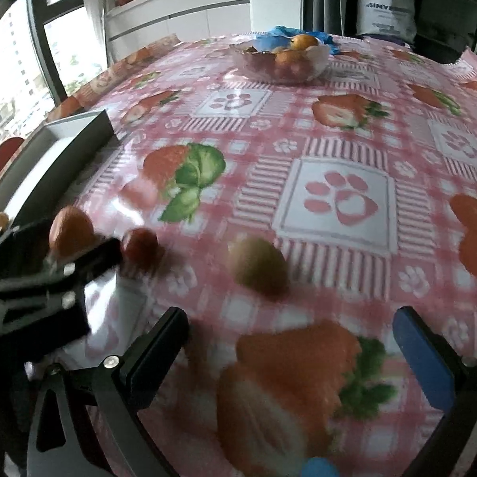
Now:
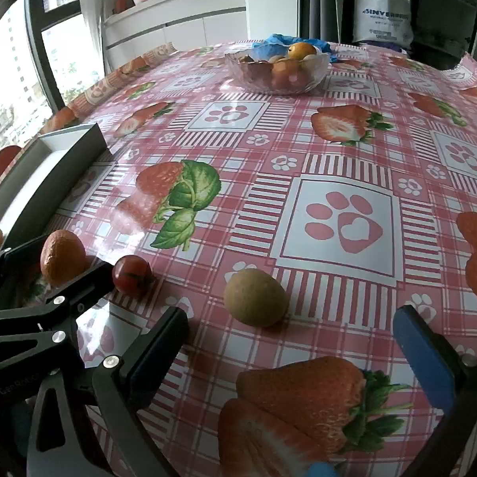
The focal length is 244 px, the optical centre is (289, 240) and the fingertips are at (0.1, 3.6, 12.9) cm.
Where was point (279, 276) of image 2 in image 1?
[279, 246]
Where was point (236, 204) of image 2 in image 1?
[240, 182]
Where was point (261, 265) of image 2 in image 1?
[262, 236]
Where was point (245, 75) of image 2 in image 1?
[248, 64]
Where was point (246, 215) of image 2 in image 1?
[249, 192]
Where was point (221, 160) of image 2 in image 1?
[226, 143]
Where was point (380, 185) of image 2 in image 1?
[376, 166]
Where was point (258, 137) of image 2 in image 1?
[261, 123]
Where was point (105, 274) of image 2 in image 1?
[114, 246]
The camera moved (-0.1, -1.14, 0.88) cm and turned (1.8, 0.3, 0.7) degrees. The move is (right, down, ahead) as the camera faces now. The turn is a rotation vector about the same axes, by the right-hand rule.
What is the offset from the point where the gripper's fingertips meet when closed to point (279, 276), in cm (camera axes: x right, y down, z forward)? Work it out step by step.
In image 1: (279, 246)
Lens distortion: small
With the camera's turn undone = (279, 246) rotated by (-1.8, -0.3, -0.7) degrees = (278, 254)
Disparity in y = 254 - 276 = -22 px
Pixels from centre = 254 - 240 = 14 px
Depth = (focal length · move down - pixels from centre · move ahead) / disparity = (244 · (-1.14) - 14 · 0.88) / (-22) = (-278.16 - 12.32) / (-22) = -290.48 / (-22) = 13.2 cm
Right of the camera = (x - centre x) · depth / focal length = (279 - 289) · 13.2 / 244 = -0.5 cm
Down from the camera = (y - centre y) · depth / focal length = (276 - 240) · 13.2 / 244 = 1.9 cm
Offset = (right, down, depth) - fingertips = (-0.5, 1.9, 13.2) - (0.1, 3.6, 12.9) = (-0.6, -1.7, 0.3) cm
Would the fingertips close on that exact spot? maybe
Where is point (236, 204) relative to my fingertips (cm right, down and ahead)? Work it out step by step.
In image 1: (240, 182)
Lens distortion: too large to triangulate
Estimated depth ≈ 15.6 cm
Right of the camera = (x - centre x) · depth / focal length = (236 - 289) · 15.6 / 244 = -3.4 cm
Down from the camera = (y - centre y) · depth / focal length = (204 - 240) · 15.6 / 244 = -2.3 cm
Offset = (right, down, depth) - fingertips = (-3.4, -2.3, 15.6) - (0.1, 3.6, 12.9) = (-3.5, -5.9, 2.7) cm
Would the fingertips close on that exact spot? no
